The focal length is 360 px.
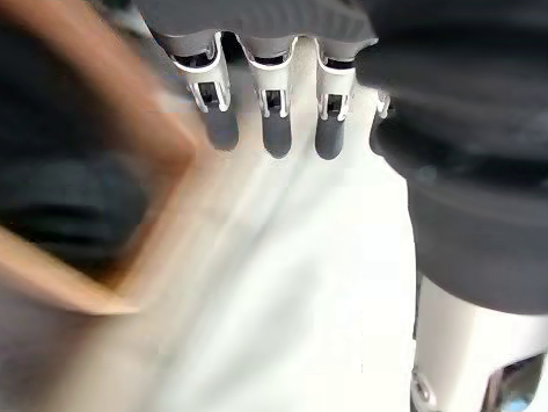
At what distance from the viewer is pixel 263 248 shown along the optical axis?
1.748 ft

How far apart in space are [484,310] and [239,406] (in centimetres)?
38.3

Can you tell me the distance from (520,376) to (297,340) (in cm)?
37.6

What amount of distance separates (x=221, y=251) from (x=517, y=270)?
49.1 centimetres

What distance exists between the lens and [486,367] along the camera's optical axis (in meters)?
0.078

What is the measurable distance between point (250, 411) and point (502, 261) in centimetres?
38.9

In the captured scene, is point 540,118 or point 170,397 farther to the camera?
point 170,397

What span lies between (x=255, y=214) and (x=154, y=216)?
15.1 cm

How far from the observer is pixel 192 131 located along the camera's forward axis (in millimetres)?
591

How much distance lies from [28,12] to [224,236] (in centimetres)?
38.3

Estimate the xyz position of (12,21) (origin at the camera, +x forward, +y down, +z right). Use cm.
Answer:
(52.7, -24.3, -34.5)

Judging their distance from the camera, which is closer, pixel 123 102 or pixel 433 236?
pixel 433 236

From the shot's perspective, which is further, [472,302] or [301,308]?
[301,308]

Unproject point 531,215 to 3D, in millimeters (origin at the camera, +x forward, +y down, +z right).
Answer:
(60, 2, 44)

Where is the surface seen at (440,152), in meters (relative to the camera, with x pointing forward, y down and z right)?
(0.068, -0.010, 0.031)

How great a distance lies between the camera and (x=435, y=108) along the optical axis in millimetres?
64

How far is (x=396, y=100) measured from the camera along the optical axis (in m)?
0.070

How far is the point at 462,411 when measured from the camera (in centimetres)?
8.5

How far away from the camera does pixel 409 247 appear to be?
55.9 centimetres

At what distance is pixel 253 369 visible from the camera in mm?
418

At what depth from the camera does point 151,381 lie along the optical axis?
16.97 inches

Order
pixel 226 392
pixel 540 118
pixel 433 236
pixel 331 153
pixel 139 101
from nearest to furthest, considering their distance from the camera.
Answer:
1. pixel 540 118
2. pixel 433 236
3. pixel 331 153
4. pixel 226 392
5. pixel 139 101

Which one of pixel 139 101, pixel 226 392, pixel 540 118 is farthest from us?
pixel 139 101
